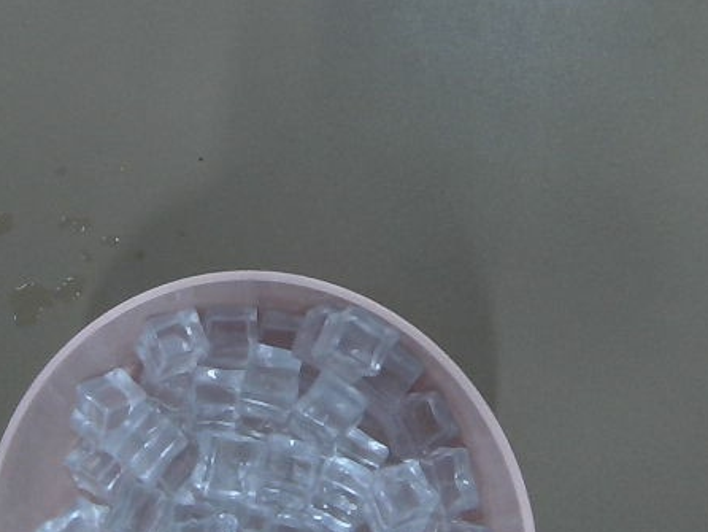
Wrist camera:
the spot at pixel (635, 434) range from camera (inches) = 14
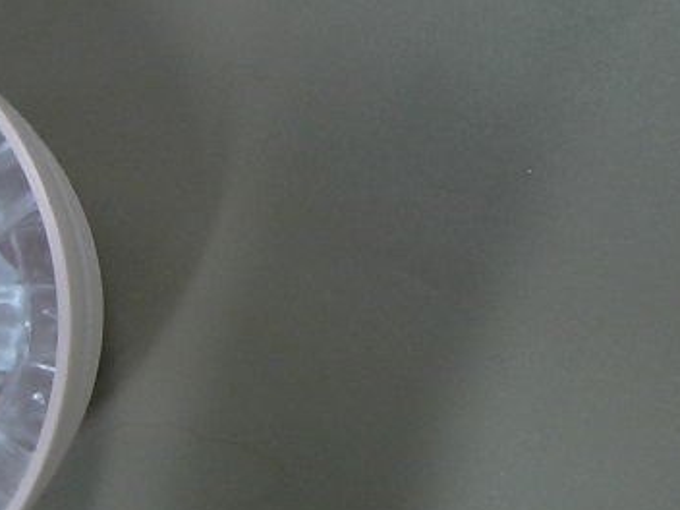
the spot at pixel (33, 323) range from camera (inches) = 12
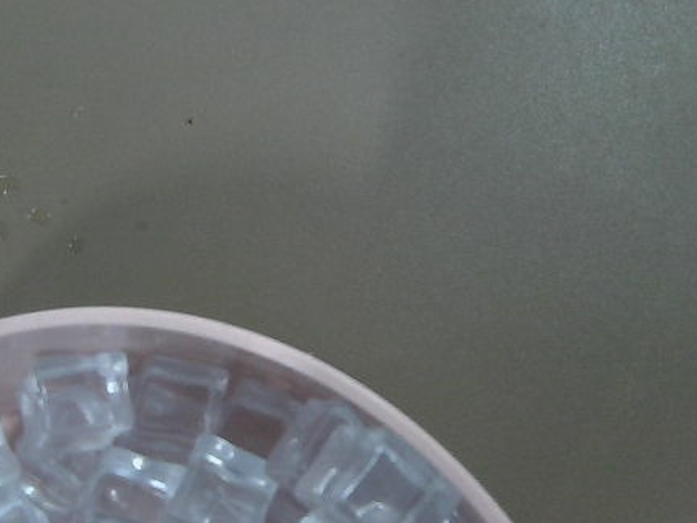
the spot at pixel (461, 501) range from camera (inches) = 6
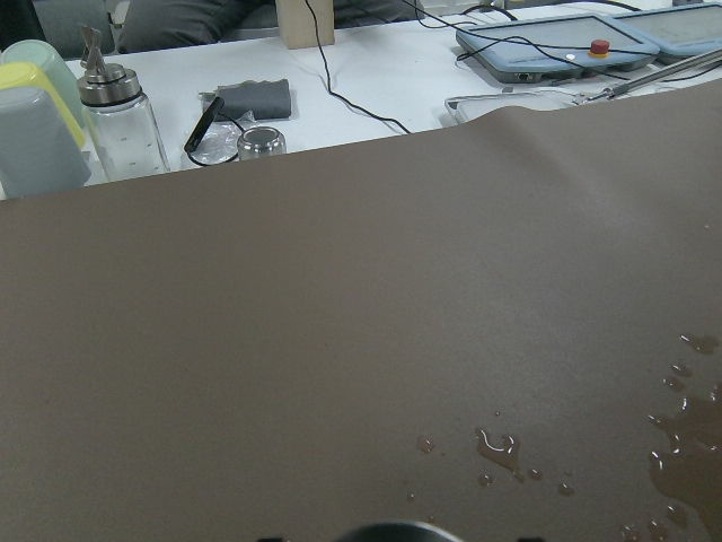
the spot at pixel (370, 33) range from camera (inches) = 42
